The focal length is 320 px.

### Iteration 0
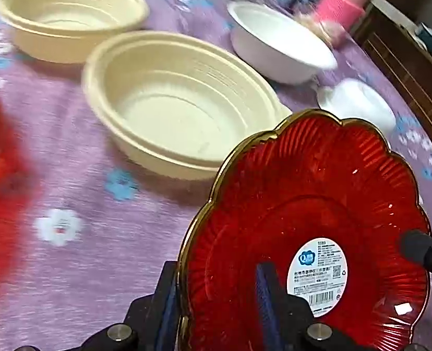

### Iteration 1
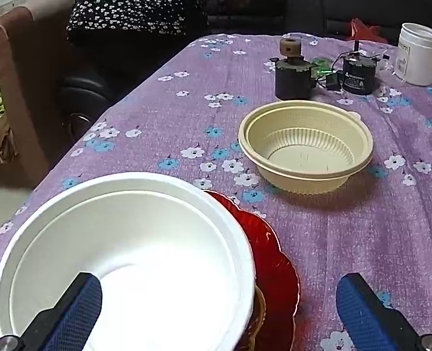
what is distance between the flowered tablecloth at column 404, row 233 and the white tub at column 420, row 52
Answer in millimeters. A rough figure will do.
It's about 398 millimeters.

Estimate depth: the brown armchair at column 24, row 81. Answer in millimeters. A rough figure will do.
Somewhere near 1128 millimeters.

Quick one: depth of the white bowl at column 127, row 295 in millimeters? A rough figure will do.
Roughly 192 millimeters.

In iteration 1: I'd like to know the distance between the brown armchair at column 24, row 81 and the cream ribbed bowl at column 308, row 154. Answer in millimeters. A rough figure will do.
It's about 1243 millimeters.

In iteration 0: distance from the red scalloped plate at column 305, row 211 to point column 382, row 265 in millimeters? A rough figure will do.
Looks like 69 millimeters.

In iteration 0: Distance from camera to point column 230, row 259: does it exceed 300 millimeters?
nope

